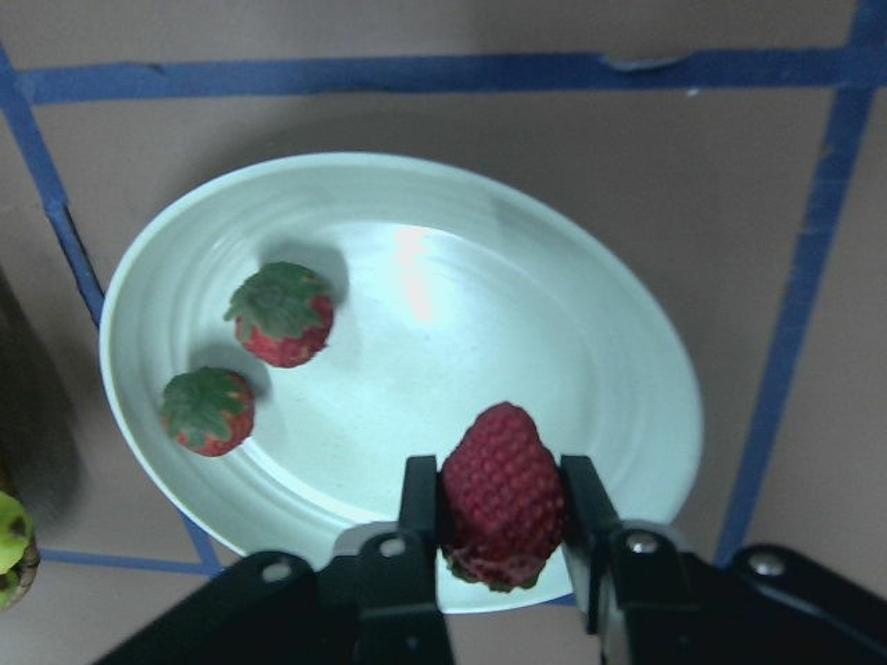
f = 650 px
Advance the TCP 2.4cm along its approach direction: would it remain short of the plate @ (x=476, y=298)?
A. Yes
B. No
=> A
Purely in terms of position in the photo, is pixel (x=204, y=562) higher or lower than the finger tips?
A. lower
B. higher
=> A
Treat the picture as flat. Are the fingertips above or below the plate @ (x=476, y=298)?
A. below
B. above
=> A
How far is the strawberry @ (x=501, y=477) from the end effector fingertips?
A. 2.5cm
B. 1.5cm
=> A
